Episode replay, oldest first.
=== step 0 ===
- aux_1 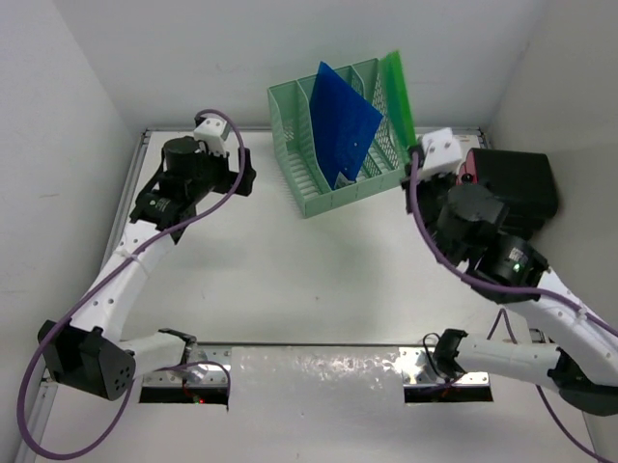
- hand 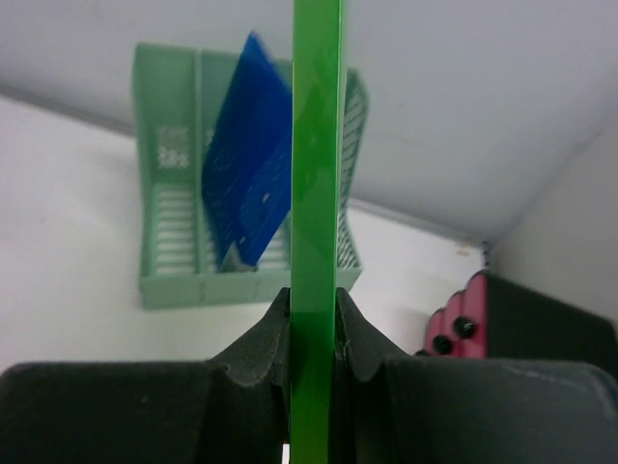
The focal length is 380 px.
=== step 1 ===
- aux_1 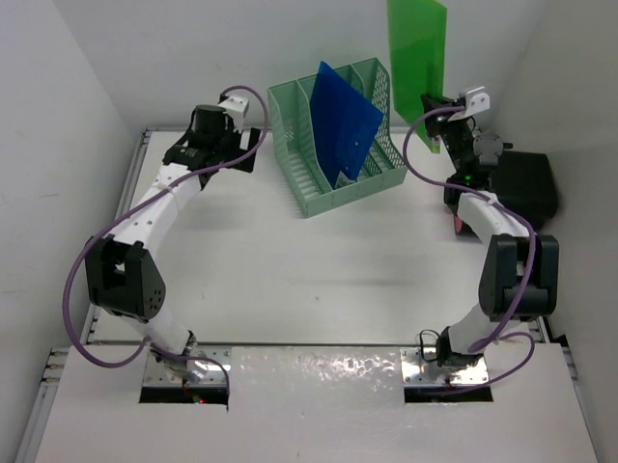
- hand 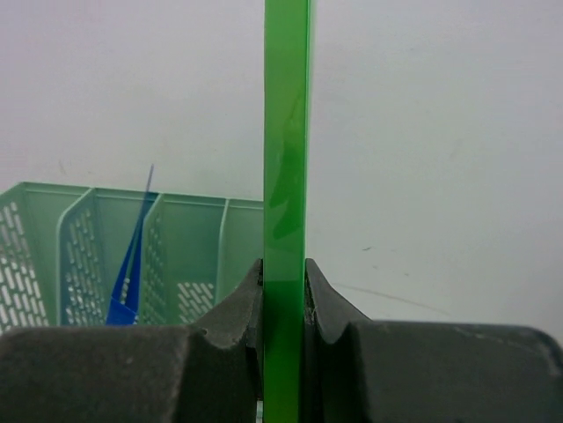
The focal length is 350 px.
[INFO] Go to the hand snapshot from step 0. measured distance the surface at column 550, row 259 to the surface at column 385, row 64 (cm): 46.5
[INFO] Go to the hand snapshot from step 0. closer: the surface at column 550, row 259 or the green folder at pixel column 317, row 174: green folder at pixel column 317, row 174
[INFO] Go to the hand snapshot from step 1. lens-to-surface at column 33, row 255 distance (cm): 41.9
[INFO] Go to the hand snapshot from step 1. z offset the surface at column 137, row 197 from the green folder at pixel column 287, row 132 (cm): 31.4
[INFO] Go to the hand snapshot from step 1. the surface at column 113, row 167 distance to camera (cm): 57.6
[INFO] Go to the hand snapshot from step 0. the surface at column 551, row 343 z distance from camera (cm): 47.6
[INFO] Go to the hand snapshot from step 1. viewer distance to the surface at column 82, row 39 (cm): 50.6
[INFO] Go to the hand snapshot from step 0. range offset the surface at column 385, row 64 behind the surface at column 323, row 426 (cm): 52.8
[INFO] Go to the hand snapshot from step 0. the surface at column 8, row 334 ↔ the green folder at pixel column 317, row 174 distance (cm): 58.6
